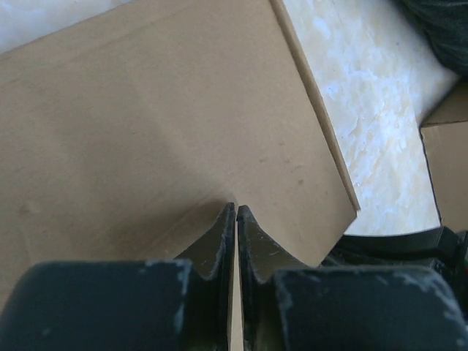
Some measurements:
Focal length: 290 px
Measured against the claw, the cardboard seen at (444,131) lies right.
